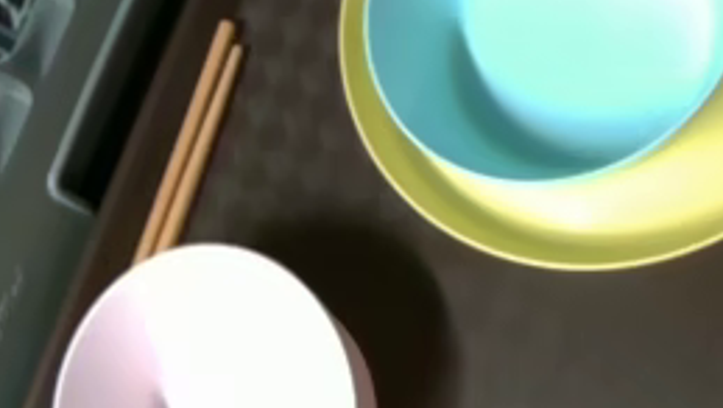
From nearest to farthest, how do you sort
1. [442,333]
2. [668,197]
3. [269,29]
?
[668,197] → [442,333] → [269,29]

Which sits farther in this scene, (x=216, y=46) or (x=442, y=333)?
(x=216, y=46)

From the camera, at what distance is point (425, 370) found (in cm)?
31.8

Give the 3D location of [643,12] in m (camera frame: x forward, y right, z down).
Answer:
(0.310, 0.096, -0.064)

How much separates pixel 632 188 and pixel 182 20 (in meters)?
0.196

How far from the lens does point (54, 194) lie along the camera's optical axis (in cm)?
36.7

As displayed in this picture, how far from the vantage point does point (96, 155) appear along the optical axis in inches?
14.95

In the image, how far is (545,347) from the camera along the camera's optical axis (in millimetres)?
303

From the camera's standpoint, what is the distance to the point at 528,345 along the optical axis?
305 mm

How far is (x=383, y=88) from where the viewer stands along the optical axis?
0.297 metres

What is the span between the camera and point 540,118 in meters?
0.317

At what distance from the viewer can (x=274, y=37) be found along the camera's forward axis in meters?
0.375

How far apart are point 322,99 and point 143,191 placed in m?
0.084

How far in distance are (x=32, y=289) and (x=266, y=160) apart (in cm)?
11.0

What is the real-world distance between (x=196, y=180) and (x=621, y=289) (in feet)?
0.571

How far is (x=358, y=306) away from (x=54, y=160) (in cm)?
13.4

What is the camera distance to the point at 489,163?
11.93 inches

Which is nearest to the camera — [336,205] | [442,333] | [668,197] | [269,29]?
[668,197]

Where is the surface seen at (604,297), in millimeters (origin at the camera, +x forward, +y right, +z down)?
(299, 82, 32)

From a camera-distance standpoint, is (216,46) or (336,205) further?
(216,46)

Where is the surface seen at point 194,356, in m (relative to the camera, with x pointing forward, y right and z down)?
(0.349, -0.064, 0.059)

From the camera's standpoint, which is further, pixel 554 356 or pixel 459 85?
pixel 459 85

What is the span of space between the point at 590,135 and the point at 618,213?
1.17 inches
